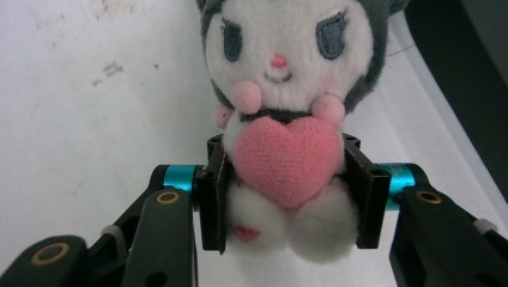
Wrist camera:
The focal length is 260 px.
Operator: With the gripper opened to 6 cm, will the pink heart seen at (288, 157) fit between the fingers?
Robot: Yes.
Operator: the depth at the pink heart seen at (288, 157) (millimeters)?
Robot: Approximately 71 mm.
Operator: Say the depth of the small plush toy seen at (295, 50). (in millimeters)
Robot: Approximately 70 mm.
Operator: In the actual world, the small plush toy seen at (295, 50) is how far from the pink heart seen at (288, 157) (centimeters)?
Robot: Approximately 2.9 cm.
